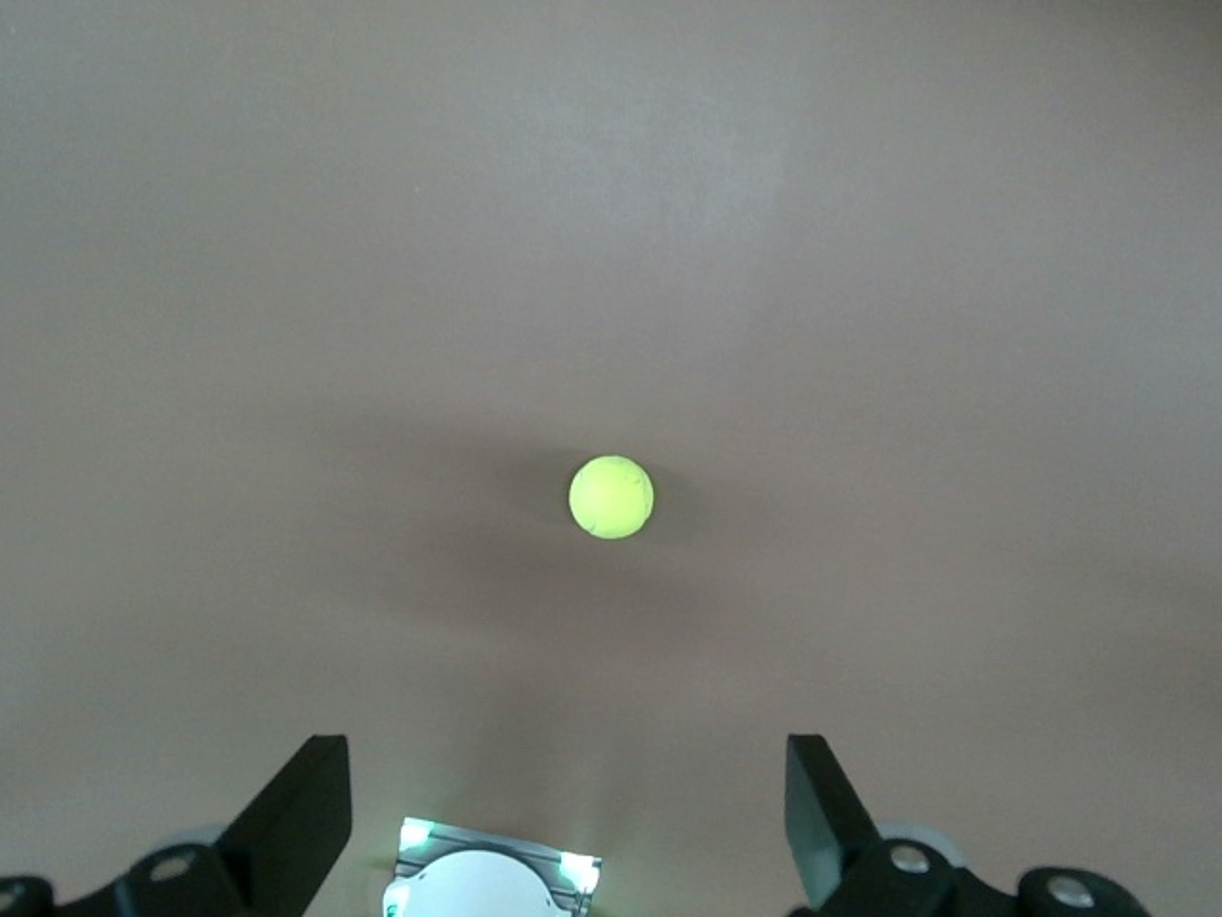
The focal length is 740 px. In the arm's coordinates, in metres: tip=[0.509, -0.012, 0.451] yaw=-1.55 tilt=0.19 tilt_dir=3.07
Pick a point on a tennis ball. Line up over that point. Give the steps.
Tennis ball: at (613, 488)
Spot straight below the gripper: (612, 390)
Offset right in the image ~ 0.000 m
Offset up in the image ~ -0.067 m
Image right, in the arm's axes = (cos(yaw), sin(yaw)) = (cos(-1.55), sin(-1.55)) = (0.021, -1.000)
Image up, in the arm's axes = (-sin(yaw), cos(yaw)) = (1.000, 0.021)
Move = offset right * image right + offset up * image up = 0.000 * (0.021, -1.000) + (-0.067) * (1.000, 0.021) = (-0.067, -0.001) m
Target = tip + move = (0.509, -0.012) + (-0.067, -0.001) = (0.442, -0.013) m
Length of the move = sqrt((-0.067)**2 + (-0.001)**2) = 0.067 m
Lined up before moving (within 0.02 m)? 0.067 >= 0.02, so no
